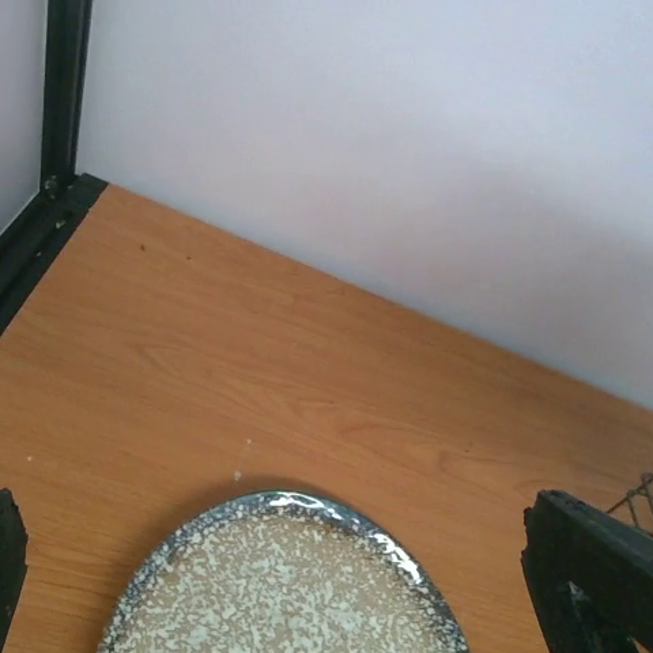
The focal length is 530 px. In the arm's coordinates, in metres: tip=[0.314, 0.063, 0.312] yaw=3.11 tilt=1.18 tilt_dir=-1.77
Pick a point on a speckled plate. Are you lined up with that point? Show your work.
Speckled plate: at (274, 570)
Going straight down, the gripper lands: below the picture
Error right in the picture ≈ 0.116 m
Error up in the picture ≈ 0.087 m
Picture right, in the arm's axes = (cos(yaw), sin(yaw)) = (cos(3.11), sin(3.11)) = (-1.000, 0.032)
Picture up, in the arm's axes = (-sin(yaw), cos(yaw)) = (-0.032, -1.000)
Move = error right * picture right + error up * picture up = 0.116 * (-1.000, 0.032) + 0.087 * (-0.032, -1.000) = (-0.119, -0.083) m
New position = tip + move = (0.314, 0.063) + (-0.119, -0.083) = (0.195, -0.020) m
Distance to move = sqrt((-0.119)^2 + (-0.083)^2) = 0.145 m
Lined up (within 0.02 m)? 0.145 >= 0.02, so no
